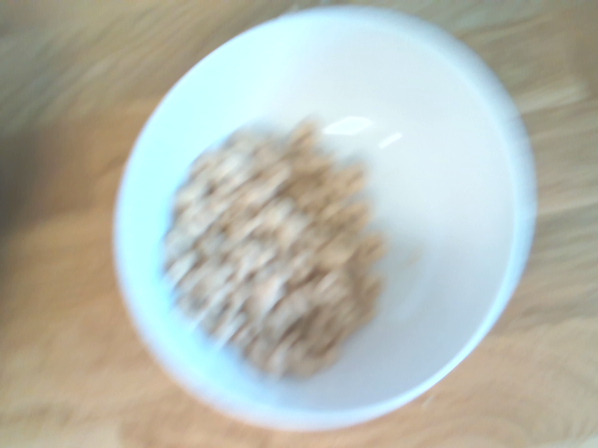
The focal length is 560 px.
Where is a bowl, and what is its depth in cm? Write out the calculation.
Pixel: (448, 188)
Edge pixels: (148, 346), (501, 87)
Size in pixels = √((501 − 148)² + (346 − 87)²) = 438 px
Real size ≈ 21.2 cm
Distance from the camera = focal length × real size / size in pixels = 560 × 21.2 / 438 = 27.1 cm
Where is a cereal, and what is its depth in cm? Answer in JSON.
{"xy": [275, 279], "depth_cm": 24.7}
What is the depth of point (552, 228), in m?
0.265
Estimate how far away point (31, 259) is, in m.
0.277
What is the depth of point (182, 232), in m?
0.249
